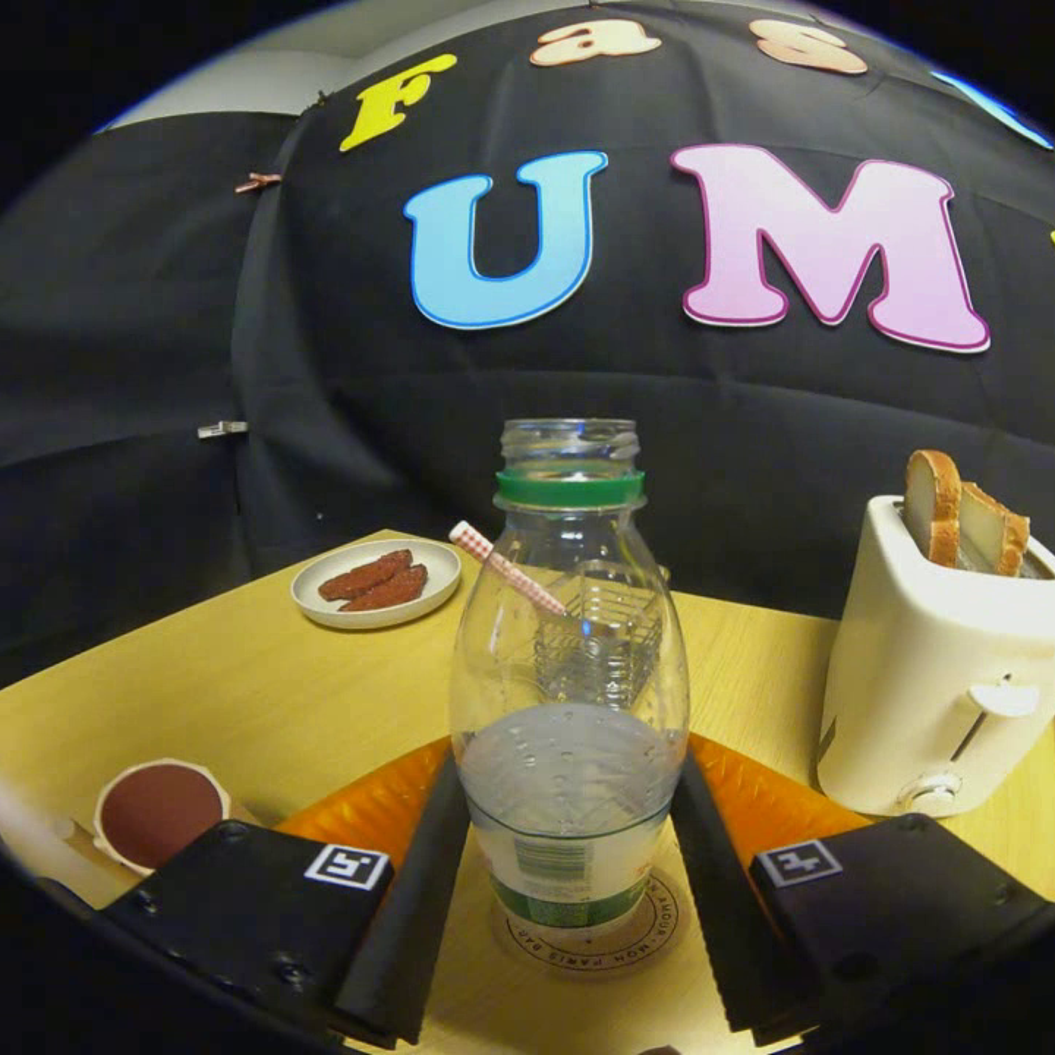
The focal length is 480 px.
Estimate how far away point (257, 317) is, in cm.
73.0
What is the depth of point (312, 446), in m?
0.803
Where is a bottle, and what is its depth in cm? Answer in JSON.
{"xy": [570, 693], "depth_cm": 9.4}
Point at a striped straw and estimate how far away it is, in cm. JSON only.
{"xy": [466, 537], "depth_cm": 25.4}
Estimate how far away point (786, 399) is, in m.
0.450
